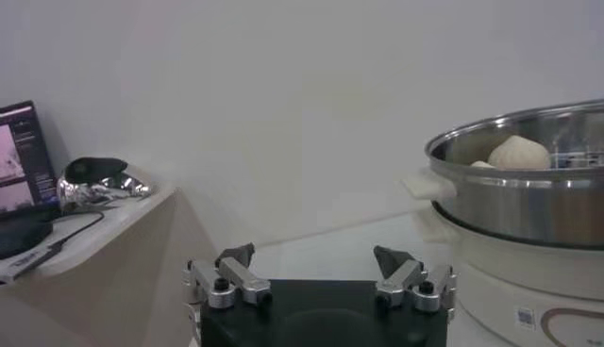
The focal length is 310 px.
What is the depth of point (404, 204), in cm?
72.5
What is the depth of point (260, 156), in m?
0.703
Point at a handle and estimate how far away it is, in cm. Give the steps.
Pixel: (427, 185)
Edges: (402, 183), (453, 183)
Size in pixels = 453 - 402 = 51 px
Real size ≈ 6.2 cm
Depth = focal length · real size / size in pixels = 310 · 6.2 / 51 = 37.7 cm
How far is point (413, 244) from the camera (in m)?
0.600
